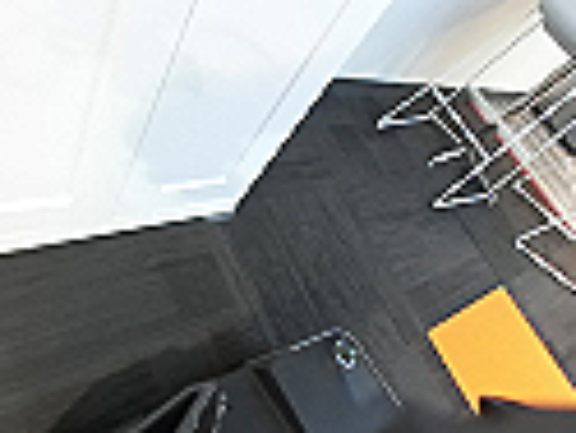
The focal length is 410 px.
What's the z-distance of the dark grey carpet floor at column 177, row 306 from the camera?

~1.03 m.

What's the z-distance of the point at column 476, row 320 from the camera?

~1.58 m.

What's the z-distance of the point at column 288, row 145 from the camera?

~1.62 m.

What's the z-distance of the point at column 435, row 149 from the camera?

~2.21 m.

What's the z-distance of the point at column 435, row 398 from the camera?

~1.29 m.

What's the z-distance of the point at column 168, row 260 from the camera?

~1.09 m.

